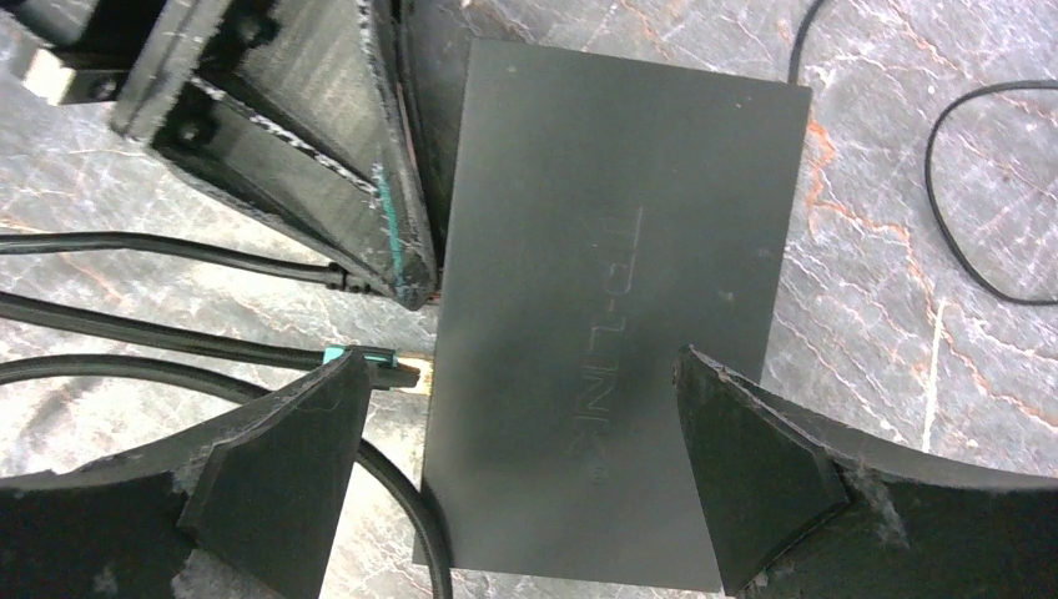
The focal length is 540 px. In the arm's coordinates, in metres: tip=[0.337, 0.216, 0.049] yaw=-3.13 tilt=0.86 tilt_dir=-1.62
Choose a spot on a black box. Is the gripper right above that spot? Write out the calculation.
Black box: pixel (626, 169)
Going straight down, the gripper lands at: (518, 356)
Error right in the image ~ 0.032 m
Error up in the image ~ 0.055 m
Image right, in the arm's axes = (cos(yaw), sin(yaw)) = (cos(-3.13), sin(-3.13)) = (-1.000, -0.012)
Image up, in the arm's axes = (-sin(yaw), cos(yaw)) = (0.012, -1.000)
Move = error right * image right + error up * image up = 0.032 * (-1.000, -0.012) + 0.055 * (0.012, -1.000) = (-0.031, -0.055) m
Goal = tip + move = (0.337, 0.216) + (-0.031, -0.055) = (0.306, 0.161) m
Length of the move = sqrt((-0.031)**2 + (-0.055)**2) = 0.063 m
Lined up (within 0.02 m)? 0.063 >= 0.02, so no
